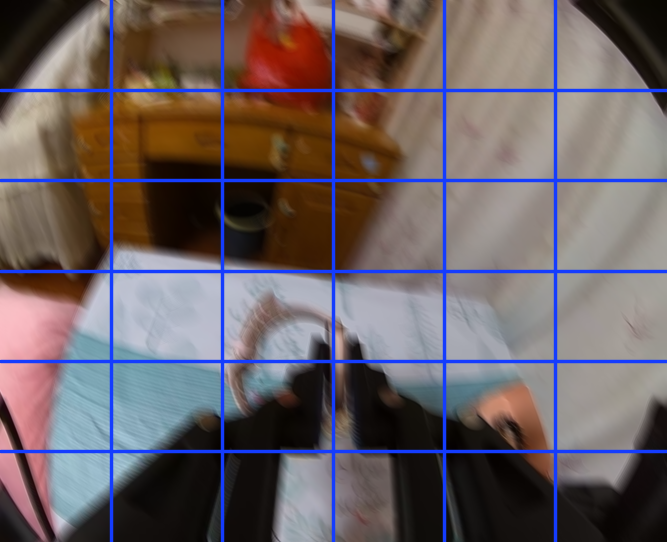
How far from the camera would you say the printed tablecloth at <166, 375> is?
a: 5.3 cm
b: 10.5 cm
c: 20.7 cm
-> c
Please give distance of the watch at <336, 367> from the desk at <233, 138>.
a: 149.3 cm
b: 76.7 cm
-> b
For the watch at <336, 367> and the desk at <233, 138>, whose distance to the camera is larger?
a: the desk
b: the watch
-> a
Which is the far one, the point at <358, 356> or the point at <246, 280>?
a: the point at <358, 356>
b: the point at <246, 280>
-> b
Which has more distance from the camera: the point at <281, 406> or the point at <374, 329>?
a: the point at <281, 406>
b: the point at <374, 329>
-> b
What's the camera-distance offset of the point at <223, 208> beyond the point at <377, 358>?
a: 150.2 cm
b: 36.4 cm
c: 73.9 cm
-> c
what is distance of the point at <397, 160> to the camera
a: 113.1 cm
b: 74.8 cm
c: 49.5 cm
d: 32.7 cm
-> b
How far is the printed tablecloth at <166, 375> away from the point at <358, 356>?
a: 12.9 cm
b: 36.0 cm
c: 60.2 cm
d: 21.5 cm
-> d
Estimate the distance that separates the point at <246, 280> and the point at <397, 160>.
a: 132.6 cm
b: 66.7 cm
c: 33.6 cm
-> b
